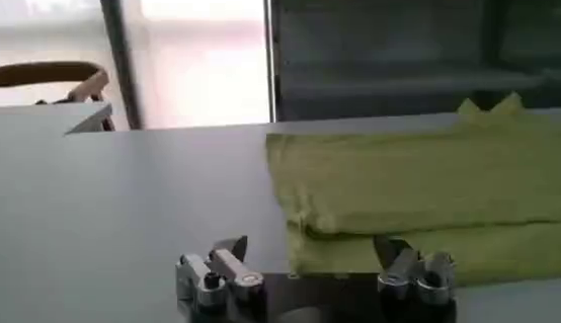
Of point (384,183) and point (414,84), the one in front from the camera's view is point (384,183).
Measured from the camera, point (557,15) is 130 centimeters away.
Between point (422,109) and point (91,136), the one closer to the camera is point (91,136).
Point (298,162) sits 41 centimeters from the camera.
